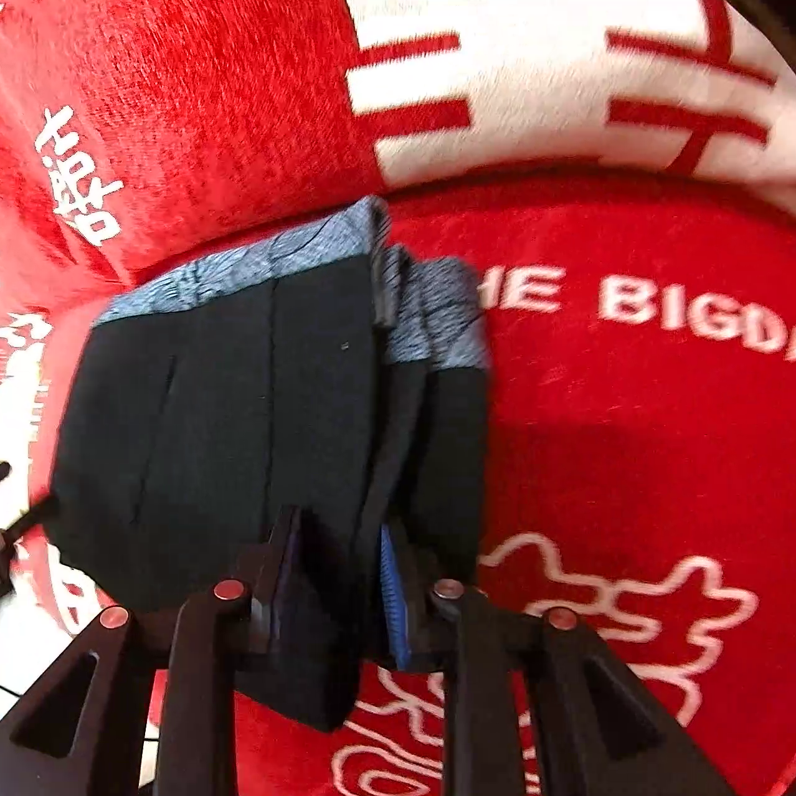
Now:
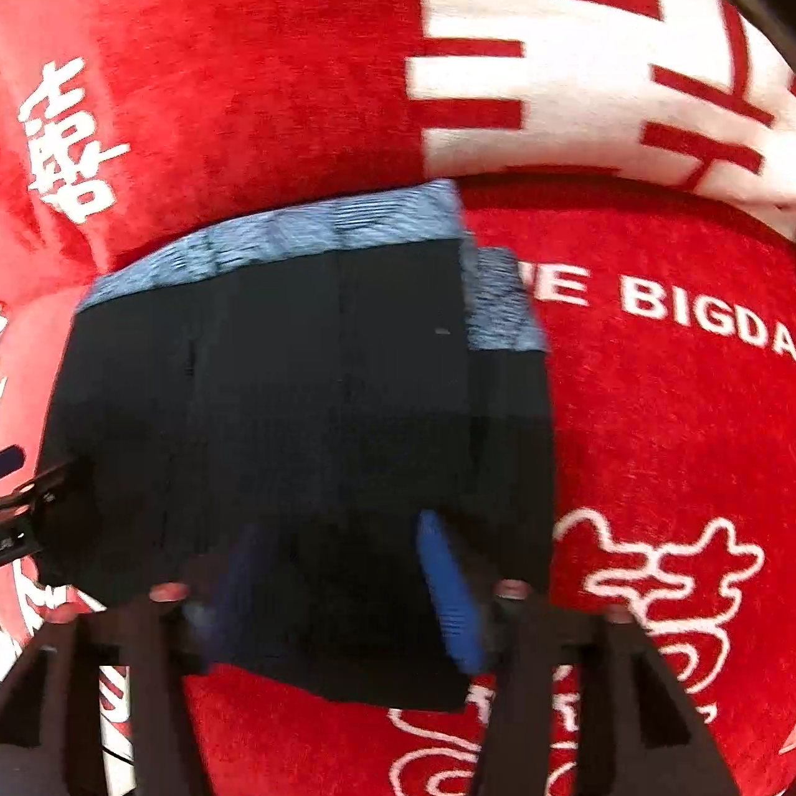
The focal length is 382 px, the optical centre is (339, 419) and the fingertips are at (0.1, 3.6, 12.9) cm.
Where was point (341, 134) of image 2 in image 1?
[298, 157]
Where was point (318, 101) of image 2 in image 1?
[271, 128]
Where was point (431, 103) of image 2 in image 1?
[374, 115]
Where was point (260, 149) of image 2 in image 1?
[232, 178]
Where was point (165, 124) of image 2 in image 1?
[148, 162]
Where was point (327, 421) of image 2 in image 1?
[262, 437]
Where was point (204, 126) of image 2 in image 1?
[181, 162]
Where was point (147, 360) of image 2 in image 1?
[143, 375]
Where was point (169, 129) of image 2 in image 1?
[153, 166]
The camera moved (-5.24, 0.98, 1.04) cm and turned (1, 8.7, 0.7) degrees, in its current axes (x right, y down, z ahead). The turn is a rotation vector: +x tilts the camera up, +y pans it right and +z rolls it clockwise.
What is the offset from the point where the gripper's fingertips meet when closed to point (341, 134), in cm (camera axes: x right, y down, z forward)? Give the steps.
Same point in image 1: (298, 157)
Lens distortion: too large to triangulate
Estimated depth ≈ 16.3 cm
Right of the camera ≈ 0.1 cm
Down from the camera ≈ -15.3 cm
From the fingertips = (right, down, depth) − fingertips = (0.1, -15.3, 16.3) − (0.1, 3.6, 12.9) = (0.0, -18.9, 3.4) cm
Would the fingertips close on that exact spot? no
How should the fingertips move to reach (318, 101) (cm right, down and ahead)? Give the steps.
Same point in image 1: (271, 128)
Lens distortion: too large to triangulate
Estimated depth ≈ 14.6 cm
Right of the camera ≈ -1.1 cm
Down from the camera ≈ -16.4 cm
From the fingertips = (right, down, depth) − fingertips = (-1.1, -16.4, 14.6) − (0.1, 3.6, 12.9) = (-1.2, -20.0, 1.7) cm
Would the fingertips close on that exact spot? no
